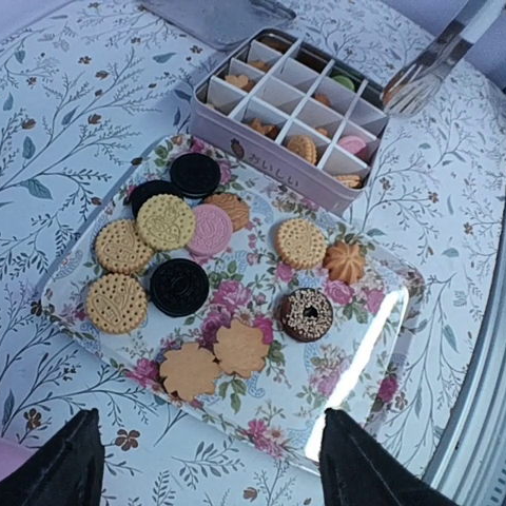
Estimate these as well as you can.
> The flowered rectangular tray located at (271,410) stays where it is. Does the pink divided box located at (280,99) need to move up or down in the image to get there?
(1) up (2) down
(2)
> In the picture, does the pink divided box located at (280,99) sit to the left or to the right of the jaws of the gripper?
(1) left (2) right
(2)
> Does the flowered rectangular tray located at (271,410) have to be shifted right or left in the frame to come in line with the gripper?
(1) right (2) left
(2)
